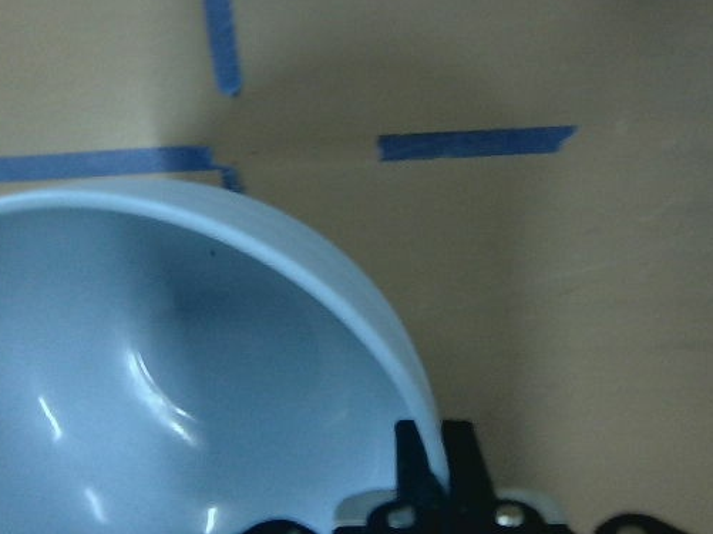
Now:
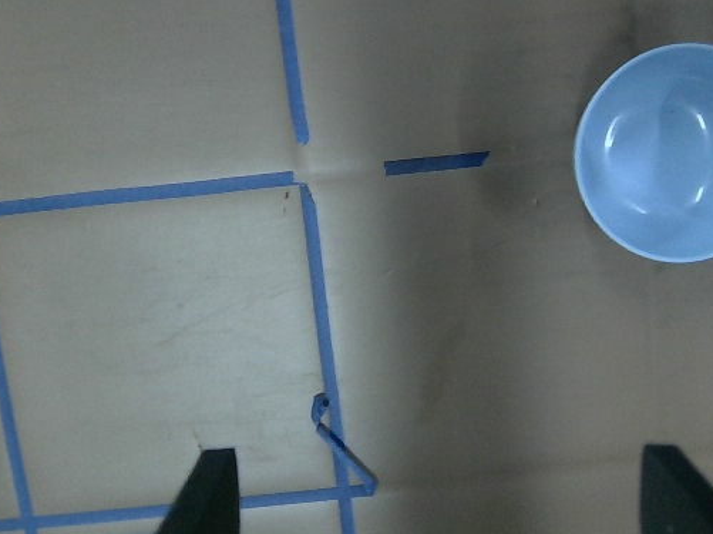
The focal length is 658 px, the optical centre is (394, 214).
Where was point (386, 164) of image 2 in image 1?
[383, 141]
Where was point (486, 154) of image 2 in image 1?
[568, 131]
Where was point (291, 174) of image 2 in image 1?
[203, 151]
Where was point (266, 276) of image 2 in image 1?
hidden
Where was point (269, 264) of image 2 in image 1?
hidden
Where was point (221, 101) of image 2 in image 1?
[73, 4]
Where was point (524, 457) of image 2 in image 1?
out of view
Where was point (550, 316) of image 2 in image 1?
[647, 410]
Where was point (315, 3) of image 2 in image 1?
out of view
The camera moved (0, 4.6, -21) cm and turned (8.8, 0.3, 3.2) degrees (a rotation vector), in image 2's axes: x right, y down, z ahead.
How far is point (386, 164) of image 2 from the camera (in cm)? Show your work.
Match in image 1: (383, 141)
Lens distortion: small
Without the rotation = (383, 141) rotated by (-8.8, -0.3, -3.2) degrees = (378, 243)
Disparity in y = 243 - 164 = 79 px
Pixels from centre = 243 - 214 = 29 px
Depth = (focal length * move down - pixels from centre * move ahead) / disparity = (658 * 4.6 - 29 * (-21)) / 79 = (3026.8 - (-609)) / 79 = 3635.8 / 79 = 46.0 cm
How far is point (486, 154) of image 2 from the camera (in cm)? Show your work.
Match in image 1: (568, 131)
Lens distortion: small
Without the rotation = (568, 131) rotated by (-8.8, -0.3, -3.2) degrees = (561, 223)
Disparity in x = 561 - 486 = 75 px
Pixels from centre = 561 - 394 = 167 px
Depth = (focal length * move right - pixels from centre * move ahead) / disparity = (658 * 0 - 167 * (-21)) / 75 = (0 - (-3507)) / 75 = 3507 / 75 = 46.8 cm
